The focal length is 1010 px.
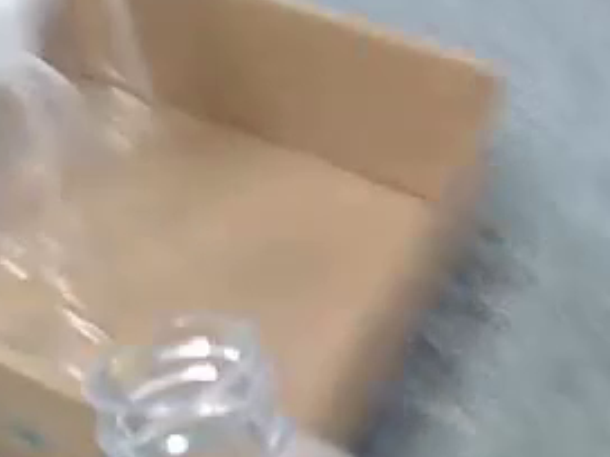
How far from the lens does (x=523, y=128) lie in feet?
1.22

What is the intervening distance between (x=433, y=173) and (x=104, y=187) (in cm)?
11.3

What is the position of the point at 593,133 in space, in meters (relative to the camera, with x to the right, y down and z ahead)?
(0.101, -0.033, 0.370)

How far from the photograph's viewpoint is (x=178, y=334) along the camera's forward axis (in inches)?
12.06

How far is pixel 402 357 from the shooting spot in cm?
29.4

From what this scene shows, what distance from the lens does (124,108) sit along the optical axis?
0.38 m

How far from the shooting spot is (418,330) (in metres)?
0.30

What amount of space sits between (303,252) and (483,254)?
58 millimetres

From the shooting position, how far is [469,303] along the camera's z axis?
309 millimetres

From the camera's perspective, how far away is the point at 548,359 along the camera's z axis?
0.29 meters

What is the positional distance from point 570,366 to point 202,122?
161mm

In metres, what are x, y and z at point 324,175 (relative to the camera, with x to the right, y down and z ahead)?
(0.007, -0.018, 0.359)

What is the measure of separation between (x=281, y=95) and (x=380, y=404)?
4.69 inches

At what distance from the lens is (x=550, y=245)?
32.8cm

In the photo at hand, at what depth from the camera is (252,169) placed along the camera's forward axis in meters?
0.36

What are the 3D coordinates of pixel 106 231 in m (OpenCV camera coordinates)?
(-0.067, 0.001, 0.338)
